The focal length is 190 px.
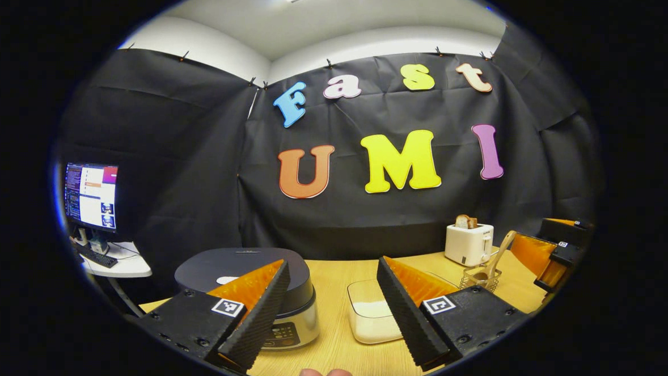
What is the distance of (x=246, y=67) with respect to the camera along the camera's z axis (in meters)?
1.224

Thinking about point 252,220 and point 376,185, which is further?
point 252,220

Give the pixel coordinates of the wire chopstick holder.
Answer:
(480, 276)

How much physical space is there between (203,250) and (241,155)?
2.251 feet

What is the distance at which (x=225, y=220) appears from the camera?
86.0 centimetres

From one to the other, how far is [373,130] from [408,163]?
22.7cm

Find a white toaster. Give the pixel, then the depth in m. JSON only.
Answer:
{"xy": [469, 243], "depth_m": 0.437}

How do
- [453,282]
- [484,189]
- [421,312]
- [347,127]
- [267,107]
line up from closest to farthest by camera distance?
[421,312]
[453,282]
[484,189]
[347,127]
[267,107]

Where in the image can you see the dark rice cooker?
(240, 271)

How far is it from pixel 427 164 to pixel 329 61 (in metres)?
0.993

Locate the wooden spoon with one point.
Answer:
[497, 260]

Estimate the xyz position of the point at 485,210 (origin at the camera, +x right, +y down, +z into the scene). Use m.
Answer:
(0.659, 0.115, 0.571)

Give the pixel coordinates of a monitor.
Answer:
[90, 196]

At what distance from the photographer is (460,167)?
61.2 cm

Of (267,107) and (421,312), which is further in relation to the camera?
(267,107)

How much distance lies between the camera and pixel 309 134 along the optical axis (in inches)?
34.88

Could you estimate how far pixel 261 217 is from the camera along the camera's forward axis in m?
0.894

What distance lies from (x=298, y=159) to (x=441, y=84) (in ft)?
2.868

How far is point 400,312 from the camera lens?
76 mm

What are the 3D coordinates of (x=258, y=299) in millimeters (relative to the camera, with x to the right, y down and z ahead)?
(-44, 73, 78)

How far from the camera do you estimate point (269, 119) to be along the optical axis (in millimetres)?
1011

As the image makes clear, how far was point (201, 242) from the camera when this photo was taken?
0.715 meters
